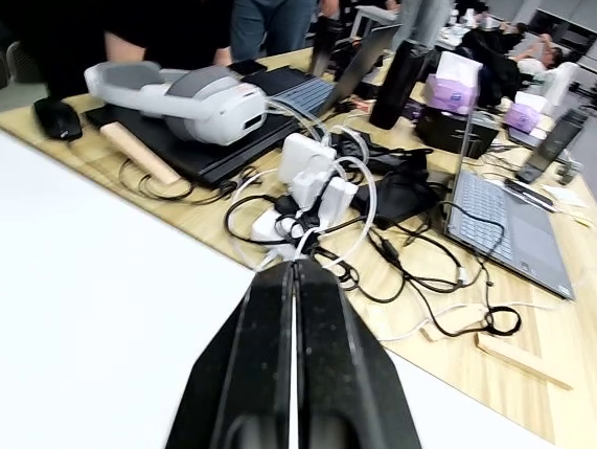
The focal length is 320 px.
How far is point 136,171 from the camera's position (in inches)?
19.17

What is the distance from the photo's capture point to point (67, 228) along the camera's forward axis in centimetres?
36.8

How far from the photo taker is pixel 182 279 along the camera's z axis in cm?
35.8

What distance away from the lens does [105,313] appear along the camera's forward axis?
30.5cm

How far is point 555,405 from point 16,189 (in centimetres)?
71.7

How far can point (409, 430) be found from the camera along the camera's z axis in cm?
5.1

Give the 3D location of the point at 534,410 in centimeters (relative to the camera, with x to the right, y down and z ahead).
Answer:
(28.0, 22.1, 36.3)

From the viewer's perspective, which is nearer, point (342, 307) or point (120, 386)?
point (342, 307)

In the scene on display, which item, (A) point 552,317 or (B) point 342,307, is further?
(A) point 552,317

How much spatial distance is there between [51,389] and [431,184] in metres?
0.702

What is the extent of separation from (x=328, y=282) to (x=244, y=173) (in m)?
0.503

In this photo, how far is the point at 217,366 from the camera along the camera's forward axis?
6.0 cm

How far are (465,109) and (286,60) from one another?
624mm

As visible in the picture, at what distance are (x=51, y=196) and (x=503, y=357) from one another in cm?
61.4

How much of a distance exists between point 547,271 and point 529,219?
0.183m

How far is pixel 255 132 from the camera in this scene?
2.065ft

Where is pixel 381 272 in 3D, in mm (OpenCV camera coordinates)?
(124, 72, 472)

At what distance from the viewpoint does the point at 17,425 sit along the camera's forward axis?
22.1 cm

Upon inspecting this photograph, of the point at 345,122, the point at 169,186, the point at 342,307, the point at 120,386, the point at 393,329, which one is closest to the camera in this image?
the point at 342,307

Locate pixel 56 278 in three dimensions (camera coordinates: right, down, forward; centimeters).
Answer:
(-24.7, 5.6, 31.9)

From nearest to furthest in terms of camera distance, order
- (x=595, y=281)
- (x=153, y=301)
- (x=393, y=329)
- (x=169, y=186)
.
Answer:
(x=153, y=301) < (x=393, y=329) < (x=169, y=186) < (x=595, y=281)

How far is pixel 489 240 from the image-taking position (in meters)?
0.600

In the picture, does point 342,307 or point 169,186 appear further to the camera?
point 169,186
